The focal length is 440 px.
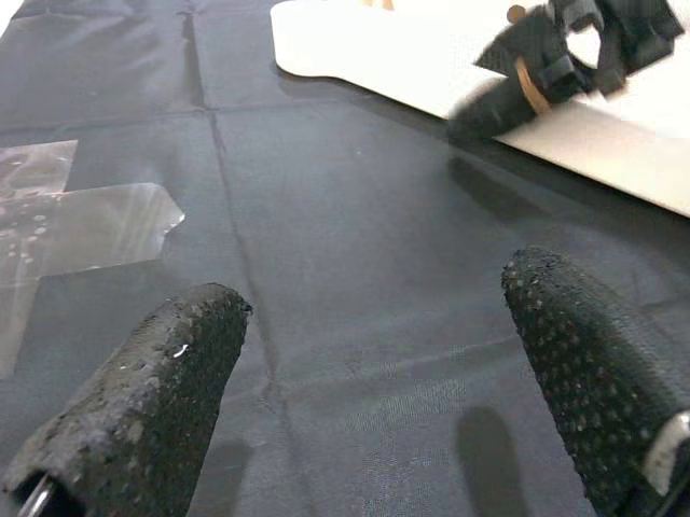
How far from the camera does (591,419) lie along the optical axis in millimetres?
69

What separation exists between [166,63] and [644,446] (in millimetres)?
378

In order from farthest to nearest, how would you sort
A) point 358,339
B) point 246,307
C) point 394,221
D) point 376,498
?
point 394,221 → point 358,339 → point 376,498 → point 246,307

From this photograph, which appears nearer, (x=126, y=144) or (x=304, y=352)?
(x=304, y=352)

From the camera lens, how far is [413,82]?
285 mm

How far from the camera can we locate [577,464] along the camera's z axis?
0.242 ft

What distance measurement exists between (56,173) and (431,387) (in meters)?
0.235

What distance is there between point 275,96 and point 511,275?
0.260m

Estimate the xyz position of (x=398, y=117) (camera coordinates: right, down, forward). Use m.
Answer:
(0.033, -0.095, 0.300)

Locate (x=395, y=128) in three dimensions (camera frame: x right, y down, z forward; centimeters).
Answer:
(3.0, -8.5, 29.2)

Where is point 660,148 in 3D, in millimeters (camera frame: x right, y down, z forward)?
(156, -54, 219)

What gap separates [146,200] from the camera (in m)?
0.235

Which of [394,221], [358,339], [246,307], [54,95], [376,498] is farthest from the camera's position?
[54,95]

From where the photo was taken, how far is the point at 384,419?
0.540 feet

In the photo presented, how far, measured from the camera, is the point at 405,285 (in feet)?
0.678

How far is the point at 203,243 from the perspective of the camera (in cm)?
21.6

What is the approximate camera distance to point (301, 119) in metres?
0.294

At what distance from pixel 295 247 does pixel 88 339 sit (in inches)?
3.88

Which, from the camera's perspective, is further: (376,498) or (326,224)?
(326,224)

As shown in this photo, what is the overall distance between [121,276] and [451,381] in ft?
0.508

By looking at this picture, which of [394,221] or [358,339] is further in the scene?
[394,221]

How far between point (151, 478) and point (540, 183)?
10.16 inches

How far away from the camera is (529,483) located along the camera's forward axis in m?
0.152
